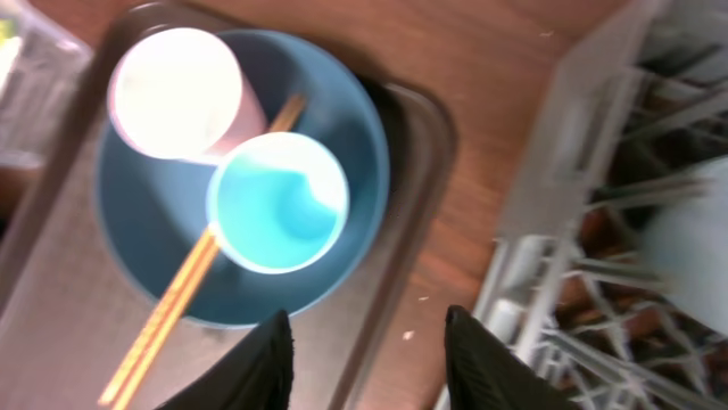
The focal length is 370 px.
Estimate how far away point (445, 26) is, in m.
0.300
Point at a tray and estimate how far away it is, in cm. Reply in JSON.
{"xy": [74, 311], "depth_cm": 29.5}
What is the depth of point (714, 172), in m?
0.193
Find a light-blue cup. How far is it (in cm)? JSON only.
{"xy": [279, 187], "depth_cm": 27.0}
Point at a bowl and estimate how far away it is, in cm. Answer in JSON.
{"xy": [150, 188], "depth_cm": 28.6}
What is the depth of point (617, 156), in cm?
27.1
